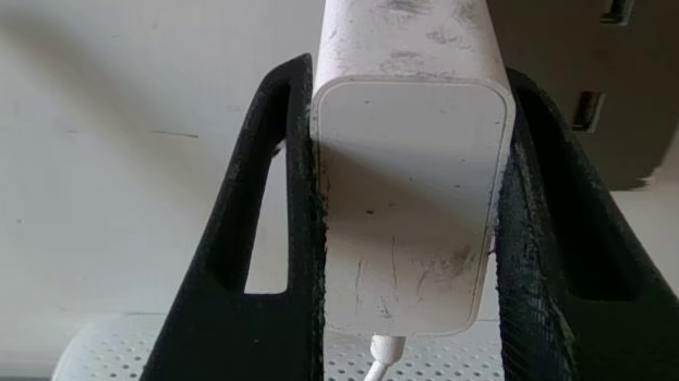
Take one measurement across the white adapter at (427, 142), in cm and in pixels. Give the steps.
Physical size ≈ 2.9 cm
Endpoints: (314, 140), (508, 145)
Apparent size = sqrt((508 - 314)^2 + (145 - 140)^2) = 194 px
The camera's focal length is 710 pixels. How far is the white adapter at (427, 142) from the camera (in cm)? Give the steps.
Distance from the camera = focal length * physical size / apparent size = 710 * 2.9 / 194 = 10.6 cm
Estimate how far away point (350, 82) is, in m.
0.100
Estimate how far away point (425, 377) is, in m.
0.213
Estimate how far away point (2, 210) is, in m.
0.214
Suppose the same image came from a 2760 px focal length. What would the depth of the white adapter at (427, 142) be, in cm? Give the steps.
Distance from the camera = focal length * physical size / apparent size = 2760 * 2.9 / 194 = 41.3 cm
